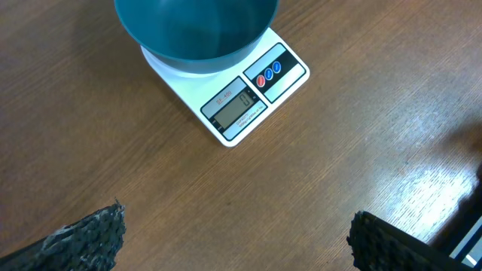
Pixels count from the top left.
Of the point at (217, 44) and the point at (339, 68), the point at (339, 68) is lower.
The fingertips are 0.212 m off the tabletop.
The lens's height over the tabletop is 0.312 m.
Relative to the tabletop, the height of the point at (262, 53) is 0.022 m.
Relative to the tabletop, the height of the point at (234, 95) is 0.020 m.
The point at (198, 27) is 0.037 m above the tabletop.
